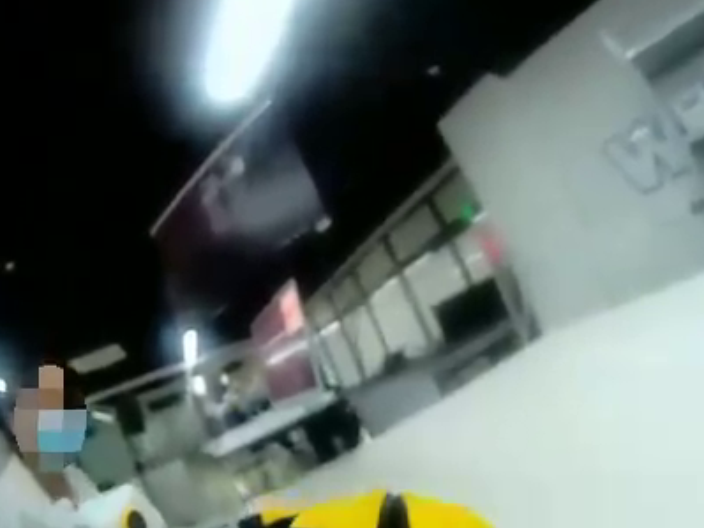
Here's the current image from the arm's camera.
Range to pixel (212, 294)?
90.1 centimetres
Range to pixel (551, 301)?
287.9 centimetres
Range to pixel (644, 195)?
222.5 centimetres
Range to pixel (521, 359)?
97.8 centimetres
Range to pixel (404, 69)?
280.9 centimetres
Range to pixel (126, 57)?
161.2 centimetres
